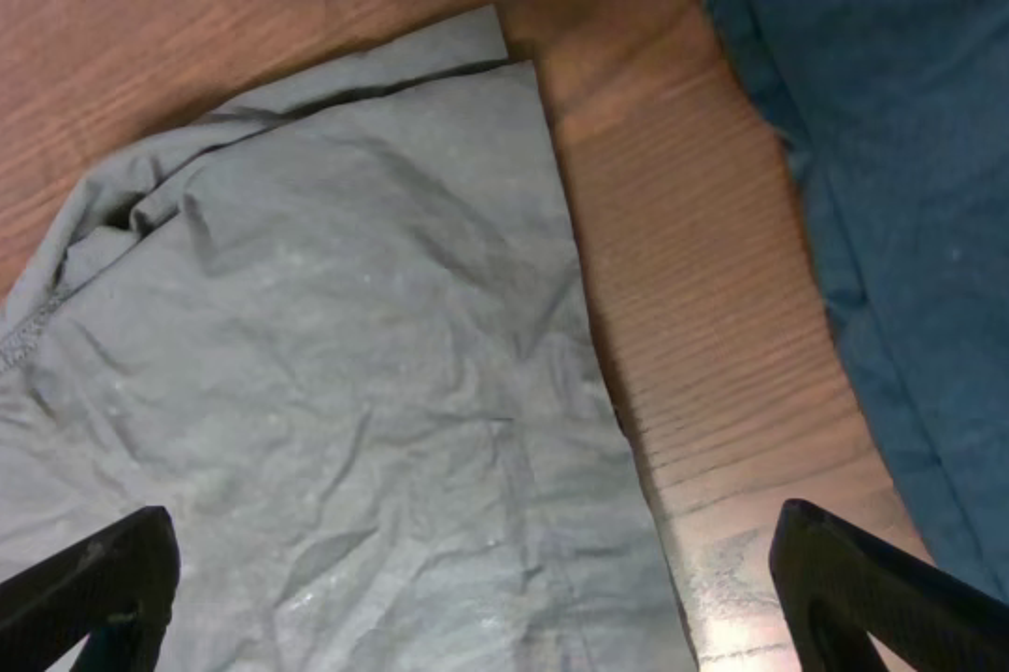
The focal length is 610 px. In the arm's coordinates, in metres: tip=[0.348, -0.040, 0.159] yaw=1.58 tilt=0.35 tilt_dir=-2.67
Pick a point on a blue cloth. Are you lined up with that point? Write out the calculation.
Blue cloth: at (912, 90)
Going straight down, the gripper lands at: (535, 369)
Error right in the image ≈ 0.133 m
Error up in the image ≈ 0.107 m
Image right, in the arm's axes = (cos(yaw), sin(yaw)) = (cos(1.58), sin(1.58)) = (-0.009, 1.000)
Image up, in the arm's axes = (-sin(yaw), cos(yaw)) = (-1.000, -0.009)
Move = error right · image right + error up · image up = 0.133 · (-0.009, 1.000) + 0.107 · (-1.000, -0.009) = (-0.108, 0.132) m
Goal = tip + move = (0.348, -0.040) + (-0.108, 0.132) = (0.240, 0.092) m
Length of the move = √((-0.108)² + 0.132²) = 0.171 m
Lined up (within 0.02 m)? 0.171 ≥ 0.02, so no
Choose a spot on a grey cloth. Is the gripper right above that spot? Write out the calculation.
Grey cloth: at (281, 355)
Going straight down, the gripper lands at: (535, 369)
Error right in the image ≈ -0.117 m
Error up in the image ≈ 0.003 m
Image right, in the arm's axes = (cos(yaw), sin(yaw)) = (cos(1.58), sin(1.58)) = (-0.009, 1.000)
Image up, in the arm's axes = (-sin(yaw), cos(yaw)) = (-1.000, -0.009)
Move = error right · image right + error up · image up = -0.117 · (-0.009, 1.000) + 0.003 · (-1.000, -0.009) = (-0.002, -0.117) m
Goal = tip + move = (0.348, -0.040) + (-0.002, -0.117) = (0.346, -0.157) m
Length of the move = √((-0.002)² + (-0.117)²) = 0.117 m
Lined up (within 0.02 m)? 0.117 ≥ 0.02, so no
